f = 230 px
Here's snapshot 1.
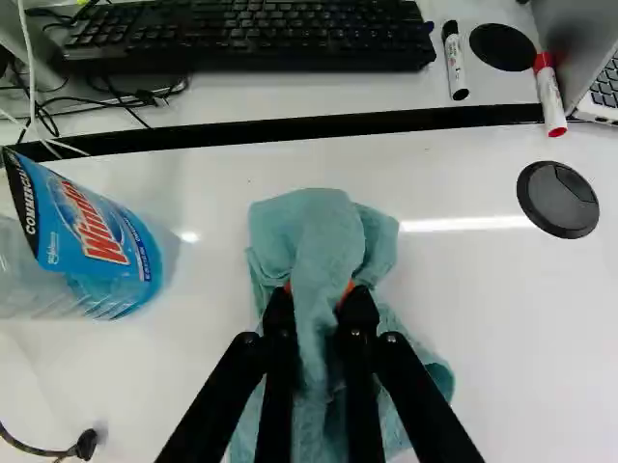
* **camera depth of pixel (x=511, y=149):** 25.5 centimetres.
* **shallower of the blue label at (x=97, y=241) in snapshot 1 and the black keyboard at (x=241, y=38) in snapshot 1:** The blue label.
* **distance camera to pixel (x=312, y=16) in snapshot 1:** 26.9 centimetres.
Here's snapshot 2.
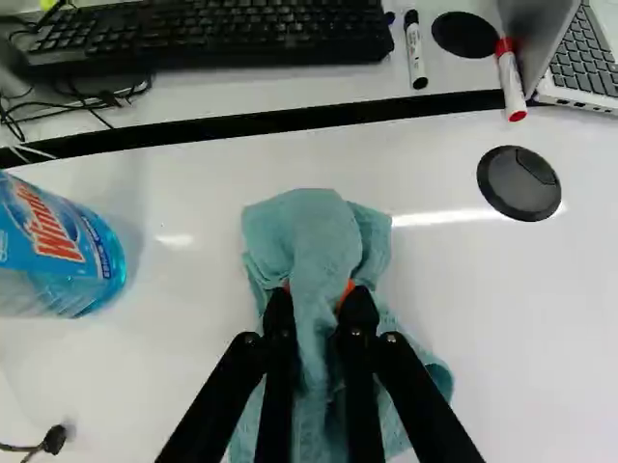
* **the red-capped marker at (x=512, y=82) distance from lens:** 25.6 centimetres.
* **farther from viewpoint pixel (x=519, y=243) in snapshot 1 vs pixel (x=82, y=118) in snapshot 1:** Pixel (x=82, y=118) in snapshot 1.
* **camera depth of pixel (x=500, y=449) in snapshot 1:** 17.7 centimetres.
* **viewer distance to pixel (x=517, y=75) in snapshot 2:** 25.6 centimetres.
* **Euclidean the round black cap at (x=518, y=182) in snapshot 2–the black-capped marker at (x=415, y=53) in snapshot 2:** 18.7 centimetres.
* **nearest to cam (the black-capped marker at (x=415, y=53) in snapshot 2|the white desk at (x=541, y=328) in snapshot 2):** The white desk.
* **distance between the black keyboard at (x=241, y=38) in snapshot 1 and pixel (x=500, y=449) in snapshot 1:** 46.5 centimetres.
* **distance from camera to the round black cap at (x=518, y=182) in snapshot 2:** 24.0 centimetres.
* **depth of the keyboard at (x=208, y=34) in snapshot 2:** 25.7 centimetres.
